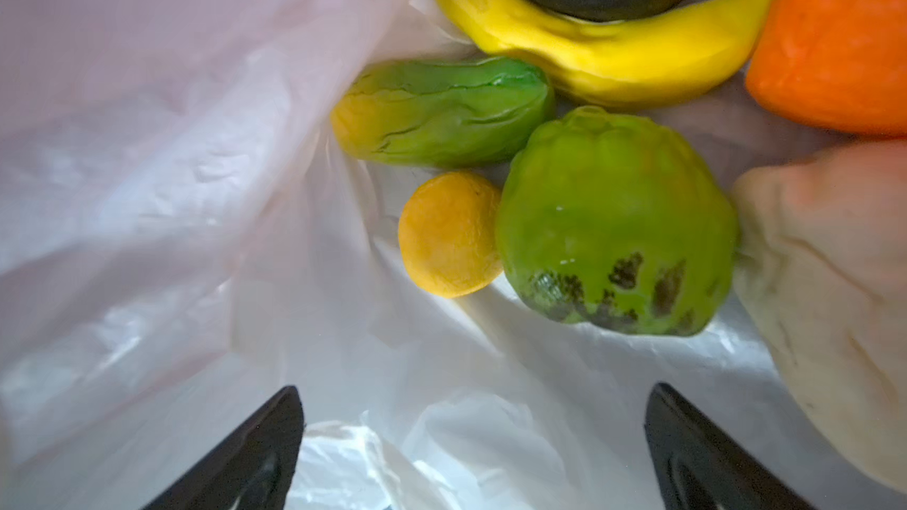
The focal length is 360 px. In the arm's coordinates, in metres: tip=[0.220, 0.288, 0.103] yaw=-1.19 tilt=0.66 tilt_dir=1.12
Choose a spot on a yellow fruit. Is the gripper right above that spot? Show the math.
Yellow fruit: pixel (449, 214)
Where the gripper would land: (554, 320)
Gap right in the image ≈ -0.035 m
Gap up in the image ≈ 0.048 m
Image right, in the arm's axes = (cos(yaw), sin(yaw)) = (cos(-1.19), sin(-1.19)) = (0.372, -0.928)
Image up, in the arm's axes = (-sin(yaw), cos(yaw)) = (0.928, 0.372)
Move = gap right * image right + gap up * image up = -0.035 * (0.372, -0.928) + 0.048 * (0.928, 0.372) = (0.032, 0.050) m
Target = tip + move = (0.220, 0.288) + (0.032, 0.050) = (0.252, 0.338) m
Length of the move = sqrt(0.032^2 + 0.050^2) = 0.059 m
Lined up (within 0.02 m)? 0.059 >= 0.02, so no
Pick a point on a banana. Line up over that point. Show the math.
Banana: pixel (653, 62)
Where the gripper would land: (554, 320)
Gap right in the image ≈ 0.042 m
Gap up in the image ≈ 0.103 m
Image right, in the arm's axes = (cos(yaw), sin(yaw)) = (cos(-1.19), sin(-1.19)) = (0.372, -0.928)
Image up, in the arm's axes = (-sin(yaw), cos(yaw)) = (0.928, 0.372)
Move = gap right * image right + gap up * image up = 0.042 * (0.372, -0.928) + 0.103 * (0.928, 0.372) = (0.111, -0.001) m
Target = tip + move = (0.220, 0.288) + (0.111, -0.001) = (0.331, 0.287) m
Length of the move = sqrt(0.111^2 + (-0.001)^2) = 0.111 m
Lined up already (within 0.02 m)? 0.111 >= 0.02, so no
